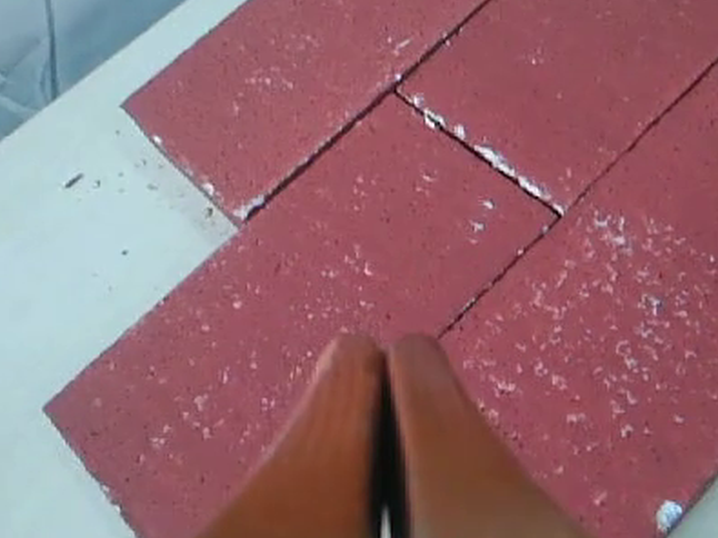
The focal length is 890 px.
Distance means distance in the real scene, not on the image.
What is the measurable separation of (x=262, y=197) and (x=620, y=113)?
0.187 m

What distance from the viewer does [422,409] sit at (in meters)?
0.096

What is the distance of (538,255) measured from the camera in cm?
42.0

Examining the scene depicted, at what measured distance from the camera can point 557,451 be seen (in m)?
0.384

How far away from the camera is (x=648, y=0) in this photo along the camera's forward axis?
0.457m

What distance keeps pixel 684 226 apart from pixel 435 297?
11.9cm

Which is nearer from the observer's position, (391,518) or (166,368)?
(391,518)

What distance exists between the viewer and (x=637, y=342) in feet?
1.297

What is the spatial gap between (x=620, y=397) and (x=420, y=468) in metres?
0.321

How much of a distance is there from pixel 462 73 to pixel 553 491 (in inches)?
8.43

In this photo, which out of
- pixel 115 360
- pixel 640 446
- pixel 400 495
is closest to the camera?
pixel 400 495

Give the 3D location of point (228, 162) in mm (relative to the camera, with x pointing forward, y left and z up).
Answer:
(482, 71, 57)

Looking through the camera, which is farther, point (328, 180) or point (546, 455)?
point (328, 180)

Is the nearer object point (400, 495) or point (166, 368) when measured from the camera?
point (400, 495)

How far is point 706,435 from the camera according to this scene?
1.229 ft

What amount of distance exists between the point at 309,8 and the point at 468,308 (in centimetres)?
21.2

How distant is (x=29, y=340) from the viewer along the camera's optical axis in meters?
0.523

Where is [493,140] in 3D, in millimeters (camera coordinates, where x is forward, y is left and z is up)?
(447, -68, 65)

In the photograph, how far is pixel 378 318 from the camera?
0.424m

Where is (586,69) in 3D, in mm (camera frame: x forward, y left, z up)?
(450, -117, 102)

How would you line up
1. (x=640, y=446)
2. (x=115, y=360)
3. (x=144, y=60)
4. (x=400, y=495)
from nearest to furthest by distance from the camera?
(x=400, y=495) < (x=640, y=446) < (x=115, y=360) < (x=144, y=60)

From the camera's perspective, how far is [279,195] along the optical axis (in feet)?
1.527

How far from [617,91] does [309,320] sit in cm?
19.0
